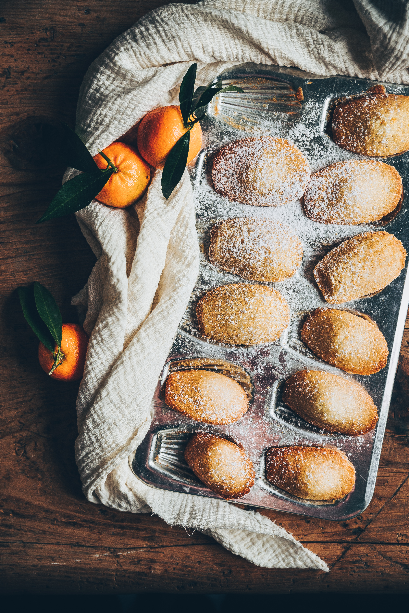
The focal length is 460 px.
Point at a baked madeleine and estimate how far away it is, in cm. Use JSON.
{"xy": [260, 171], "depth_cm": 35.6}
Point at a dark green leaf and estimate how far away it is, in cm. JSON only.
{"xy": [76, 193], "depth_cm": 33.2}
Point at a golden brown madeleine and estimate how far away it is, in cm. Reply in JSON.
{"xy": [352, 192], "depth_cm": 35.5}
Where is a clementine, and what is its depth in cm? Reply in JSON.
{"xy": [123, 176], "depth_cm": 34.3}
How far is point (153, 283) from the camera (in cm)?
36.2
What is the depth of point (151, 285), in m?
0.36
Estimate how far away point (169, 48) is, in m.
0.34
